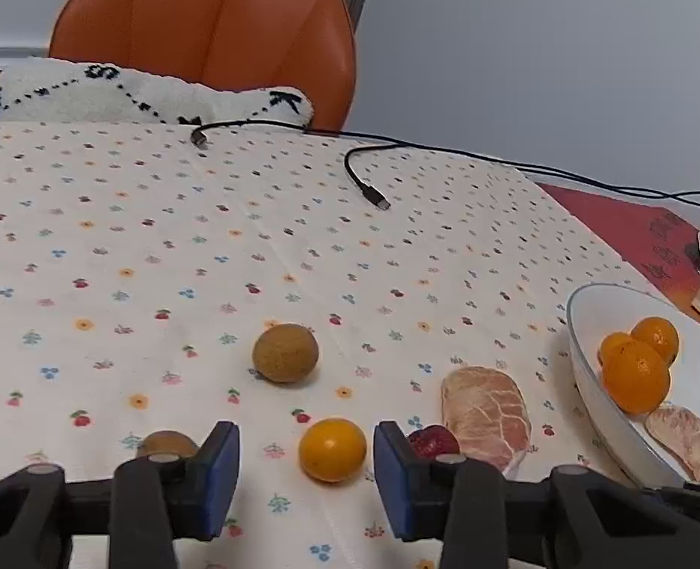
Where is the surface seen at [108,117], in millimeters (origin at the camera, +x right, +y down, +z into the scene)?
(-324, -230, 683)

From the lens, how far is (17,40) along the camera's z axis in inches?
49.06

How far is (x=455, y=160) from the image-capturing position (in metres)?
0.607

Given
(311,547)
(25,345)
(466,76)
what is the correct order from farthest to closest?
(466,76) > (25,345) > (311,547)

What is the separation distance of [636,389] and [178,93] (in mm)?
702

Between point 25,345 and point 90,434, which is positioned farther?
point 25,345

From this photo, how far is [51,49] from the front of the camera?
0.692 meters

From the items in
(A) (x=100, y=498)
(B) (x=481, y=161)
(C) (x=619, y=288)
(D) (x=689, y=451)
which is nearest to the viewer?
(A) (x=100, y=498)

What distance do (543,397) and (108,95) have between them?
670 millimetres

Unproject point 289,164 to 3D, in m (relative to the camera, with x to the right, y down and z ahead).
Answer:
(-0.049, -0.099, 0.450)

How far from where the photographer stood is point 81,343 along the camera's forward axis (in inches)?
8.45

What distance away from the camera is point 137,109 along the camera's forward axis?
0.706m

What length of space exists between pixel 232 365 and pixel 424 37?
1.460 m

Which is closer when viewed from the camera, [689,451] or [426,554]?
[426,554]

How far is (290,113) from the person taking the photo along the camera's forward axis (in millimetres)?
775

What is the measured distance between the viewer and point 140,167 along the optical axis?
36.6cm

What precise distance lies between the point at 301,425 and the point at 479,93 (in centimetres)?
126.8

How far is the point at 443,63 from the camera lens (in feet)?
4.644

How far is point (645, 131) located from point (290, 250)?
92.2 cm

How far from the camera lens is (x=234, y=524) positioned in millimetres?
171

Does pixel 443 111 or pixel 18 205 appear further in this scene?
pixel 443 111

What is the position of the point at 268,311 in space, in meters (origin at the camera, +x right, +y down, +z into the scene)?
(-0.040, 0.013, 0.275)

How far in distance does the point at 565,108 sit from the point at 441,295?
95.8cm
